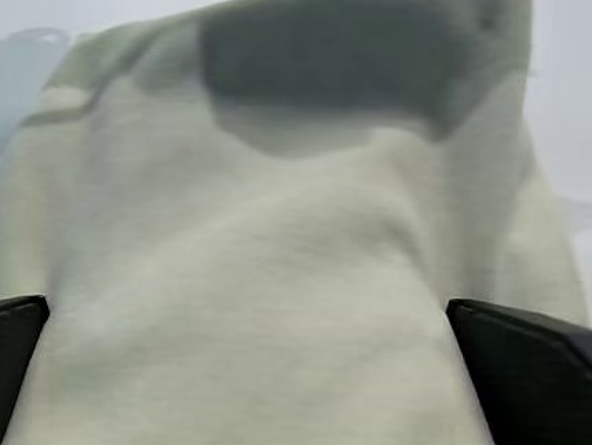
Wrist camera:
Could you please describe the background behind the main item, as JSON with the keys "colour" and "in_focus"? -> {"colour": "whitish", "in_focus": false}
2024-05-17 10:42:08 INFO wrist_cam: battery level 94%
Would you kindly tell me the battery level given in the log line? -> The log line gives a battery level of 94%.
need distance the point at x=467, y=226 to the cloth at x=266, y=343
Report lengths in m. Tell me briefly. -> About 0.056 meters.
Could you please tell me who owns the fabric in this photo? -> The photo can't show that.
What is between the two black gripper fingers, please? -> Pale, greyish fabric.
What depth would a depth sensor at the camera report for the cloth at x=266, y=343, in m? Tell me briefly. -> Somewhere near 0.071 meters.
